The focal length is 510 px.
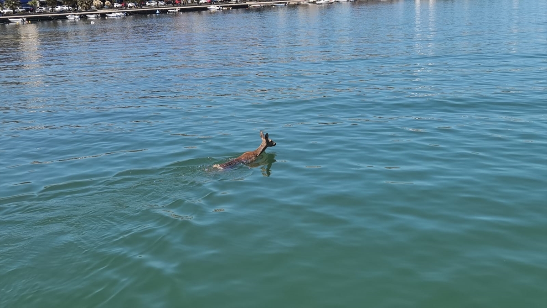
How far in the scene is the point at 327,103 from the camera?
2025 centimetres

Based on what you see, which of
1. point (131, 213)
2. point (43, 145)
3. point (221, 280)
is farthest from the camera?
point (43, 145)

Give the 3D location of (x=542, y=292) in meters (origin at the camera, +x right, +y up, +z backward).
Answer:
(4.01, -2.06, -7.61)

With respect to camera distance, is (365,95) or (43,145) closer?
(43,145)

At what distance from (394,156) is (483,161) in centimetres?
219

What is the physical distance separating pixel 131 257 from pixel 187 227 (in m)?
1.32

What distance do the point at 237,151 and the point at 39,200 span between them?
5359mm

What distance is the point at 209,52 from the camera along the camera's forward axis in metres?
40.0

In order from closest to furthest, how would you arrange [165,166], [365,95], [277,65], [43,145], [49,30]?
1. [165,166]
2. [43,145]
3. [365,95]
4. [277,65]
5. [49,30]

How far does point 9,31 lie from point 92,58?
150 feet

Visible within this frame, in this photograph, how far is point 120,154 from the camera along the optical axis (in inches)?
588

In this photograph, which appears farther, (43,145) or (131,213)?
(43,145)

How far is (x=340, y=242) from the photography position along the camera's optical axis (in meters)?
9.12

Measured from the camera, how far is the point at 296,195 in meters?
11.2

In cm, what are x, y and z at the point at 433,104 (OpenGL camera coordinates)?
(588, 181, -1875)

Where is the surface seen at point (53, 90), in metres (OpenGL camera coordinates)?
(-11.62, 3.37, -26.94)

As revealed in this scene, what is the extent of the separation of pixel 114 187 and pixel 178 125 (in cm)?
641

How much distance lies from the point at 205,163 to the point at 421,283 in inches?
282

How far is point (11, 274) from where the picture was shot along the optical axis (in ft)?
27.8

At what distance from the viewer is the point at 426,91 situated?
68.8 ft

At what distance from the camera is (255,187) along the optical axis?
1180 cm

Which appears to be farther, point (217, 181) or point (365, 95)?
point (365, 95)

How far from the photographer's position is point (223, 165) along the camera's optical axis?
12688 millimetres
